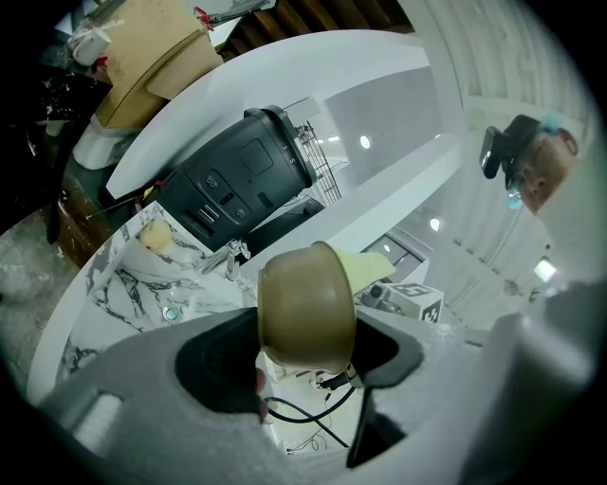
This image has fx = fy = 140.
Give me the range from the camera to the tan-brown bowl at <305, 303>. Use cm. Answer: I'd say 8.7 centimetres.
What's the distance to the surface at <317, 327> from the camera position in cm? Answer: Somewhere near 8.4 centimetres.
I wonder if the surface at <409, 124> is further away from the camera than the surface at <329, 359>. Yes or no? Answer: Yes.
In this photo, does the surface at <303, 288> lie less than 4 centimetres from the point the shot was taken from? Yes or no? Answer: No.
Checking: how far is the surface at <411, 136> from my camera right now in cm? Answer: It's 238.8 centimetres away.
